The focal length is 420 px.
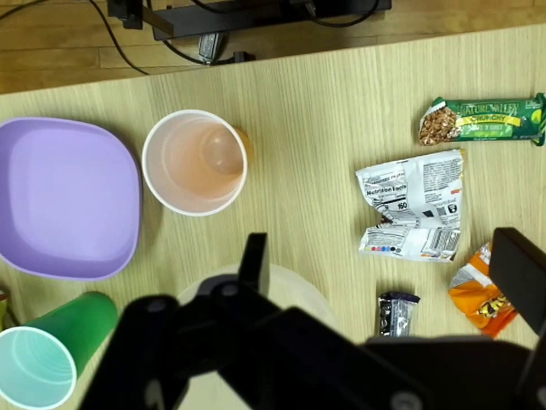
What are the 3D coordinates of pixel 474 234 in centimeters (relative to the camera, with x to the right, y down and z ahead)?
(23.0, 3.4, 46.1)

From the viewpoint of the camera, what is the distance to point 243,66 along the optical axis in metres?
0.454

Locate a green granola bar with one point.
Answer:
(486, 121)

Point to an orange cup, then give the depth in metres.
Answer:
(193,165), 0.451 metres

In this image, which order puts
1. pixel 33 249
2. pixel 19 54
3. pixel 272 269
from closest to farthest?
pixel 272 269, pixel 33 249, pixel 19 54

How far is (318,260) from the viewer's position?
0.492m

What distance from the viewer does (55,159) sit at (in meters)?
0.504

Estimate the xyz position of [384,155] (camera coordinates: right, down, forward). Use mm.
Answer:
(125, -56, 455)

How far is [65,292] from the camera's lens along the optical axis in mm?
543

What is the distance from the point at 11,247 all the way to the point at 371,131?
0.445 metres

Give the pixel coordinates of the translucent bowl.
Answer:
[299, 291]

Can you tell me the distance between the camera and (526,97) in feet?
1.384

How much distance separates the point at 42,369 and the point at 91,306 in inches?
3.10

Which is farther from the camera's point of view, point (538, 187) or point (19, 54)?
point (19, 54)

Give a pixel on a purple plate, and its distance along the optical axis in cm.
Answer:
(60, 196), 51.3 cm

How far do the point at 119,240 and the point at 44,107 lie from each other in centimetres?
17.3

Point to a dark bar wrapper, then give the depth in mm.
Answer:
(398, 313), 473 mm

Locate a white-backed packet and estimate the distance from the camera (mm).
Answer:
(412, 208), 438 mm

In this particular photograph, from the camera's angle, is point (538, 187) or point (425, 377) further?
point (538, 187)

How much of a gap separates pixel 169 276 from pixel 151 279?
0.080 ft

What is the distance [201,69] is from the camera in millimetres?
461

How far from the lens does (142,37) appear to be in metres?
1.169

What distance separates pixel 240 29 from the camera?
108.0cm
